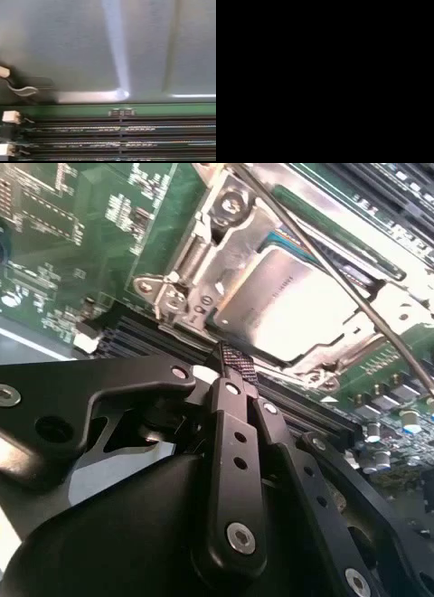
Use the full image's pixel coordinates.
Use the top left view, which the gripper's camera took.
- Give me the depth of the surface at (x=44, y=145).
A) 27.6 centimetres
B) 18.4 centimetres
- B) 18.4 centimetres
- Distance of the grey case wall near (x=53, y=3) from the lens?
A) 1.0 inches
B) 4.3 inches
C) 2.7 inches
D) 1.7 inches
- B) 4.3 inches
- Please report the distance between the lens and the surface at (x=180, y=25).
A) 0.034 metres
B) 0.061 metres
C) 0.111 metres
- C) 0.111 metres
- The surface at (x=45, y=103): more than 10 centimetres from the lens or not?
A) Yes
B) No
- A) Yes
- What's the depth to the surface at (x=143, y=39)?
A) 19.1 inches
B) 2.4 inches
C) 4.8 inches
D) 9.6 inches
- C) 4.8 inches
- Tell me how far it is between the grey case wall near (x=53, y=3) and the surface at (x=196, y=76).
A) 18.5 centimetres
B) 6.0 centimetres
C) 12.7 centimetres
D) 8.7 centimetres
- D) 8.7 centimetres
